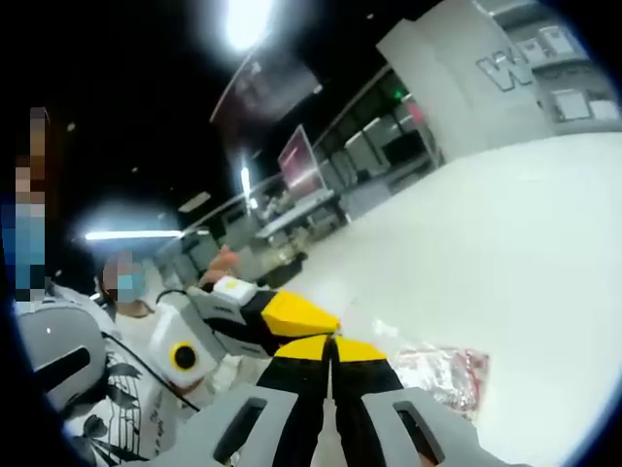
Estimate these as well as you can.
Estimate how far from the lens the spot at (171, 209) is. Measure in centimetres.

It's 375.0 cm away.

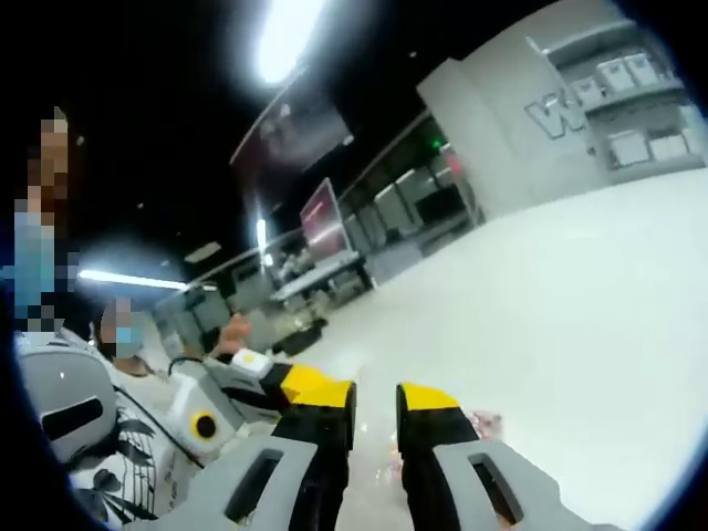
Estimate how far from the lens the spot at (523, 123) is. Measure in centimetres.

It's 195.6 cm away.

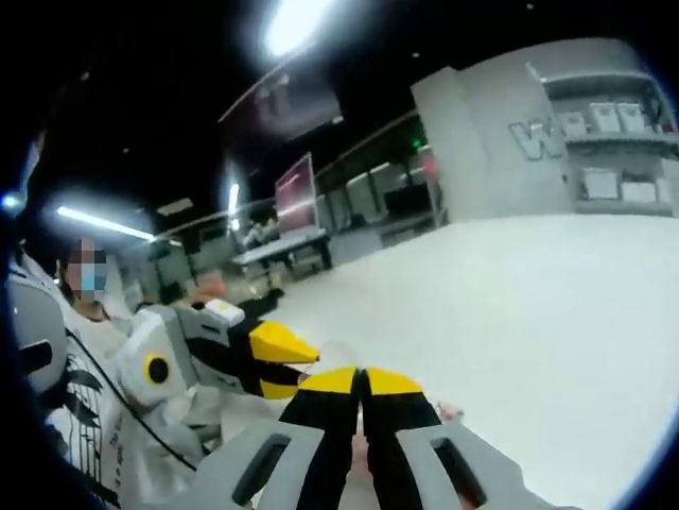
Estimate how far from the lens the spot at (452, 86) is. Measure in centimetres.

It's 215.2 cm away.

